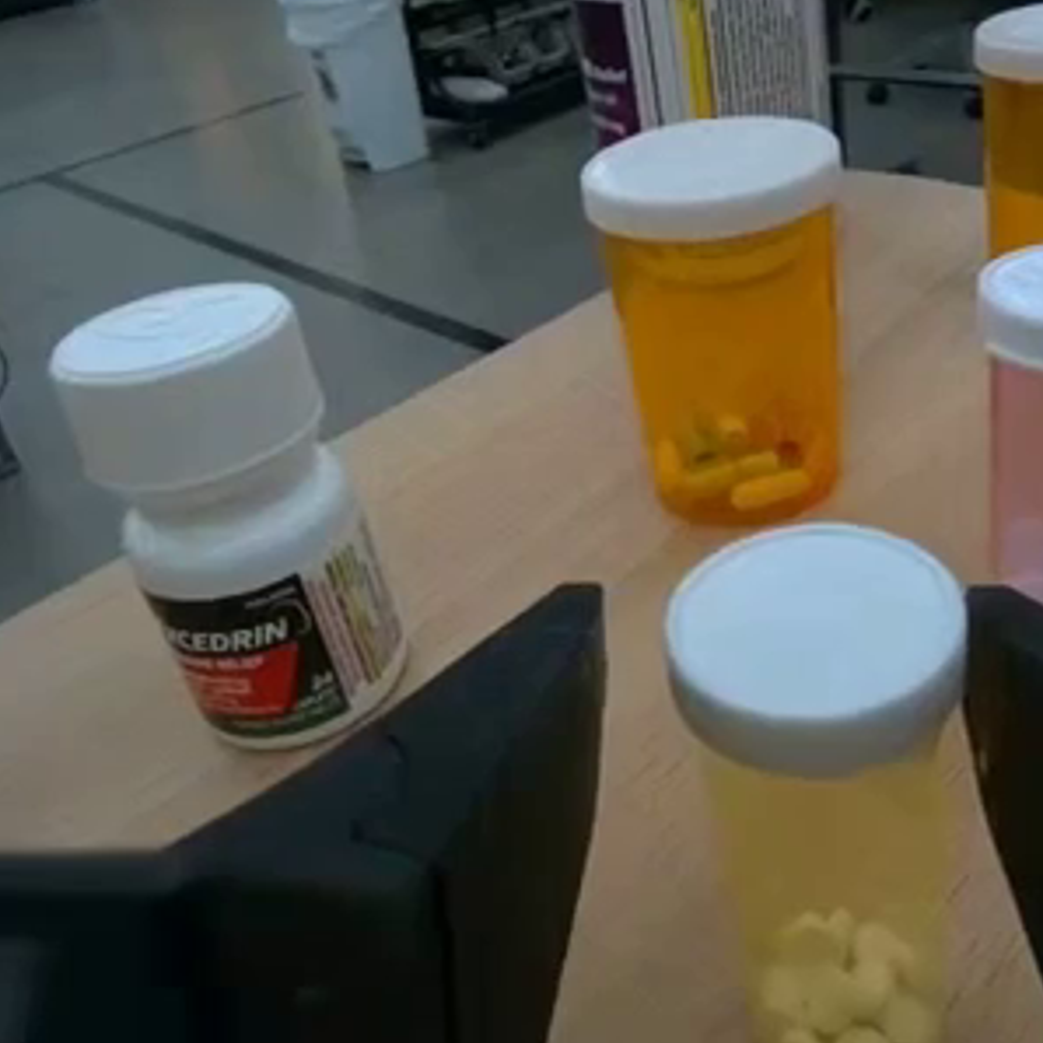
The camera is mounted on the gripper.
[request] If crop_x is updated from the small white bottle at pixel (187, 386)'s center x to the orange vial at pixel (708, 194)'s center x, does the crop move toward the left or right?
[reply] Right.
[request] If the wrist rolled 180 degrees so the camera is upside down, would the orange vial show up to the right or left of the small white bottle at pixel (187, 386)?
[reply] Left.
